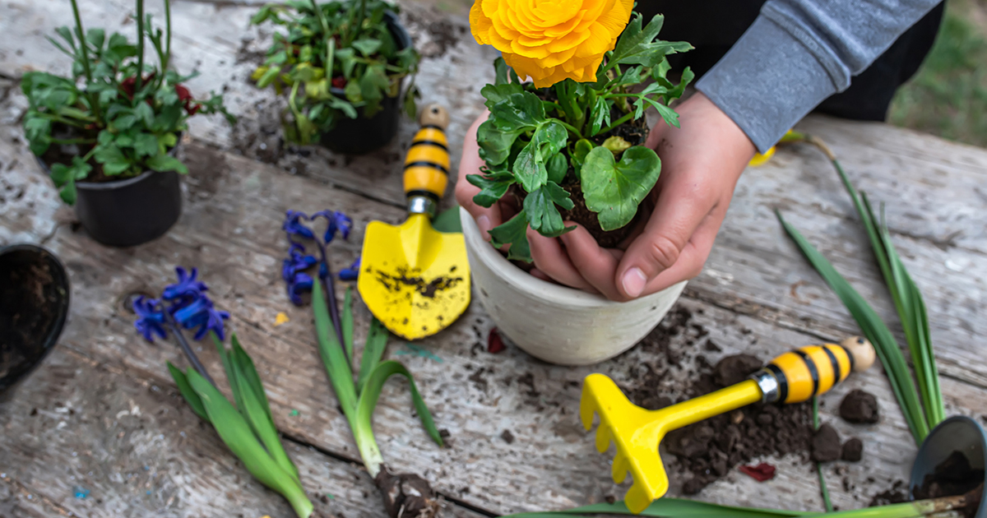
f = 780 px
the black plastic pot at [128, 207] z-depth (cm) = 58.1
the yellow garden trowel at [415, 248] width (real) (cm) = 7.7
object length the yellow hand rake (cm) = 18.9
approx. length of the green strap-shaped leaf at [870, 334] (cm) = 19.6
